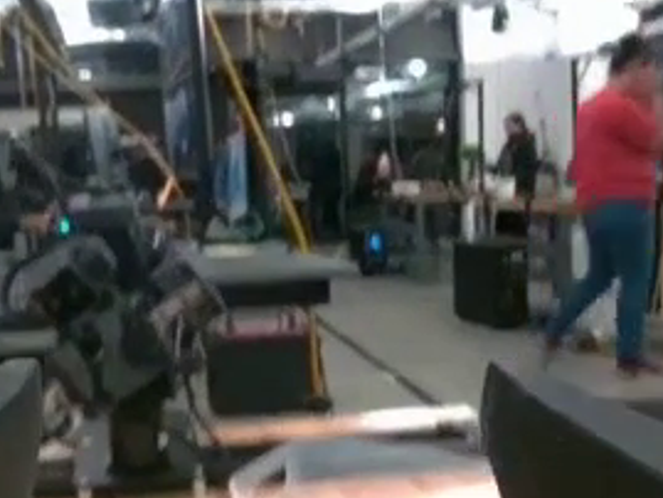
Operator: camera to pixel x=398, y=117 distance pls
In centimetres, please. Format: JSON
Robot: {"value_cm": 568.1}
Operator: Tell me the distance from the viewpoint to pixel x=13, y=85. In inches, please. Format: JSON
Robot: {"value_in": 192.9}
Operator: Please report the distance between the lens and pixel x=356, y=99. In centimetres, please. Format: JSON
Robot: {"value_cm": 565.8}
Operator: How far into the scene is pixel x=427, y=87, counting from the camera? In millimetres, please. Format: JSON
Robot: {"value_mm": 5683}
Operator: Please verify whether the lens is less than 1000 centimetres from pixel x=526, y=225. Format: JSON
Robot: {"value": true}
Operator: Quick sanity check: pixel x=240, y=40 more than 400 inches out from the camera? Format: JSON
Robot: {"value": false}
